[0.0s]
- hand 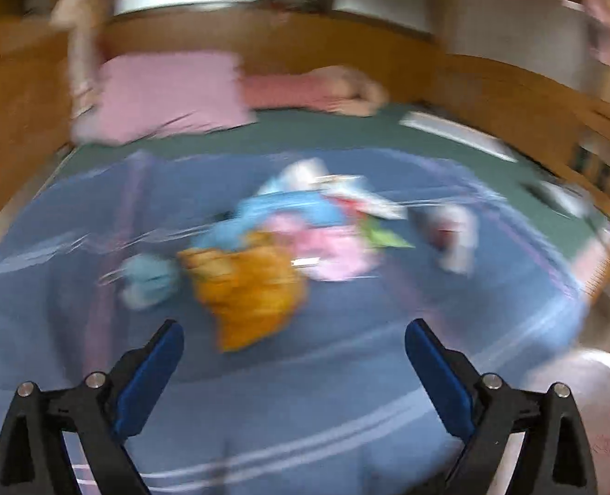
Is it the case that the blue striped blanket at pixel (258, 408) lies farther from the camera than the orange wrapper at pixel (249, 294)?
no
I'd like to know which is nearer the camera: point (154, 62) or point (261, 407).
point (261, 407)
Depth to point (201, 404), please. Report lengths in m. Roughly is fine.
about 0.20 meters
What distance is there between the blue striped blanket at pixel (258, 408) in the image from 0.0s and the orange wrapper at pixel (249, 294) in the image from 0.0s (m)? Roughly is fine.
about 0.10 meters
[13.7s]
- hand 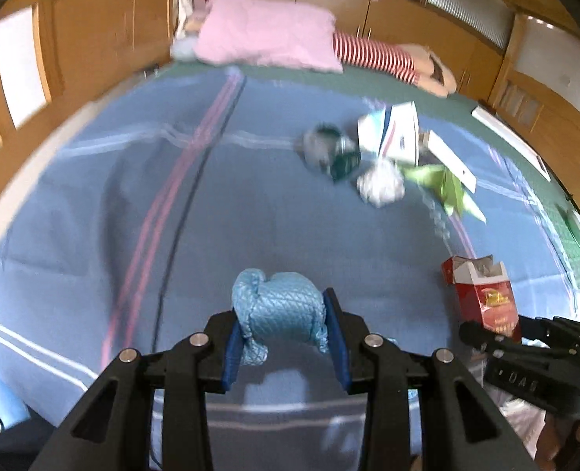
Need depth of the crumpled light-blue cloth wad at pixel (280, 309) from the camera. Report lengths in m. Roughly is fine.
about 0.09 meters
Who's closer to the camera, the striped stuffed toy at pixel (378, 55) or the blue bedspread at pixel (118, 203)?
the blue bedspread
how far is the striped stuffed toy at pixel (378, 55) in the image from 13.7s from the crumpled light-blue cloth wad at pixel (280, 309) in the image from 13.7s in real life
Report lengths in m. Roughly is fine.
about 1.08 meters
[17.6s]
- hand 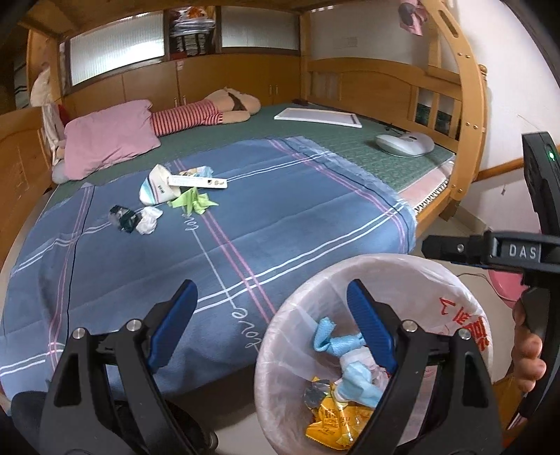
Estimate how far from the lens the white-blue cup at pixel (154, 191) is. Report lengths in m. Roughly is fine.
about 0.43 meters
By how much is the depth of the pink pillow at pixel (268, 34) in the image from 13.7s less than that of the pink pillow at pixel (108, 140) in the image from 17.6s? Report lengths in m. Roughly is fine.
0.13 meters
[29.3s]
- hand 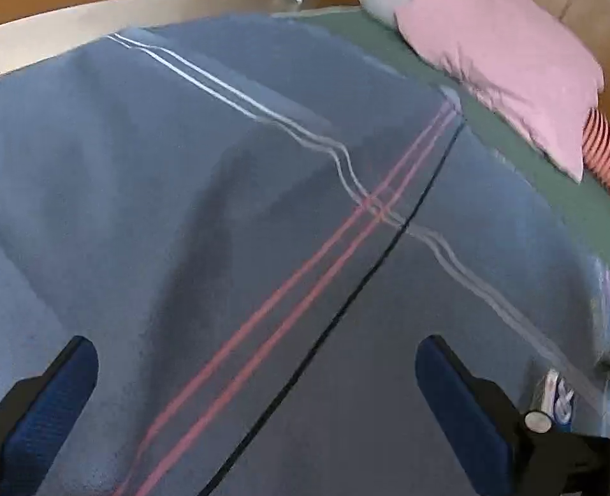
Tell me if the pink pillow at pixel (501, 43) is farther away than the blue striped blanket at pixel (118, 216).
yes
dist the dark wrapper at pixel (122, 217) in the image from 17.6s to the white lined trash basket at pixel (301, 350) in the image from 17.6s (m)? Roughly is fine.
about 0.40 meters
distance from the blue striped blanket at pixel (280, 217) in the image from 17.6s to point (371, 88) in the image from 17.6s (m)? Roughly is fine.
about 1.30 meters
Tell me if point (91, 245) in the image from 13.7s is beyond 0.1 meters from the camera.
yes
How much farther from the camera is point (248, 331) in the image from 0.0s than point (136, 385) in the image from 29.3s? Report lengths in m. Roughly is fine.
0.10 meters
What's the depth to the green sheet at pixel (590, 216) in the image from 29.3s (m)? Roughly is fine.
about 0.57 meters
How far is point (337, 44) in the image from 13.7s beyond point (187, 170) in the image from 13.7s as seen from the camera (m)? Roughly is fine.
about 0.46 meters
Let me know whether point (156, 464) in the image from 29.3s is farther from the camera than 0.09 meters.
yes
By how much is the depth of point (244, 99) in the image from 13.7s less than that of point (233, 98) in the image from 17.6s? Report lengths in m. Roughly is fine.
0.70 meters
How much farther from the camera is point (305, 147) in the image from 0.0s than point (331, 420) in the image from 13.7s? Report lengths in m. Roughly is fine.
0.55 meters
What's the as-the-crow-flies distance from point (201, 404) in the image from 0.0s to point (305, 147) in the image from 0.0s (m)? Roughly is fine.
about 0.61 meters
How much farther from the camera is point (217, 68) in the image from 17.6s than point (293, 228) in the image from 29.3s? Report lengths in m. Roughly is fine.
0.97 meters
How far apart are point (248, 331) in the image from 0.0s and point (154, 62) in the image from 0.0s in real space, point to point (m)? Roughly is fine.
about 0.98 meters
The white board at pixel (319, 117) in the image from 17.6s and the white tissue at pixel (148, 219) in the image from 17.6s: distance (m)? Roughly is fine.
about 1.13 meters
